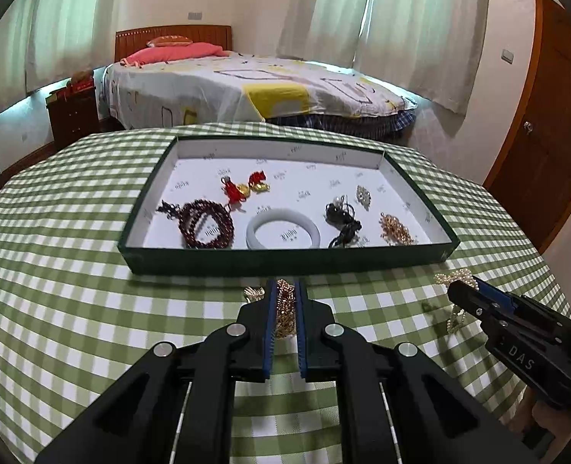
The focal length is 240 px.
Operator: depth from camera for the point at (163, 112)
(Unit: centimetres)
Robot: 70.1 cm
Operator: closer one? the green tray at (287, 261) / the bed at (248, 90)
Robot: the green tray
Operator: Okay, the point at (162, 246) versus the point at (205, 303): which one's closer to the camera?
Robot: the point at (205, 303)
